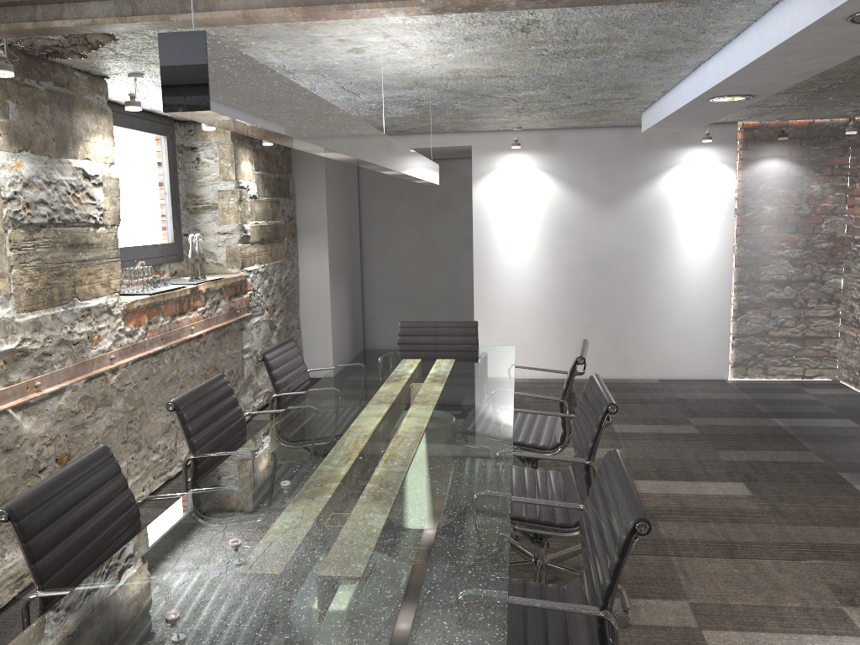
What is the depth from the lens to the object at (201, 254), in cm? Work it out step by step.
Opposite edges: (199, 233), (201, 281)
Actual size across the line of sight ≈ 30.9 cm
Size in pixels = √((201 − 199)² + (281 − 233)²) = 48 px
Focal length ≈ 740 px
Distance from the camera = focal length × actual size ÷ size in pixels = 740 × 30.9 ÷ 48 = 476.4 cm
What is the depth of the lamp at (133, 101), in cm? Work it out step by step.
Opposite edges: (134, 72), (132, 112)
Actual size across the line of sight ≈ 19.0 cm
Size in pixels = √((134 − 132)² + (112 − 72)²) = 40 px
Distance from the camera = focal length × actual size ÷ size in pixels = 740 × 19.0 ÷ 40 = 351.5 cm
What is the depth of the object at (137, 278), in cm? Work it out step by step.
Opposite edges: (122, 279), (154, 279)
Actual size across the line of sight ≈ 18.0 cm
Size in pixels = 154 − 122 = 32 px
Distance from the camera = focal length × actual size ÷ size in pixels = 740 × 18.0 ÷ 32 = 416.2 cm
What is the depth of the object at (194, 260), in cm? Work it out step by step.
Opposite edges: (193, 233), (196, 281)
Actual size across the line of sight ≈ 30.6 cm
Size in pixels = √((196 − 193)² + (281 − 233)²) = 48 px
Distance from the camera = focal length × actual size ÷ size in pixels = 740 × 30.6 ÷ 48 = 471.8 cm
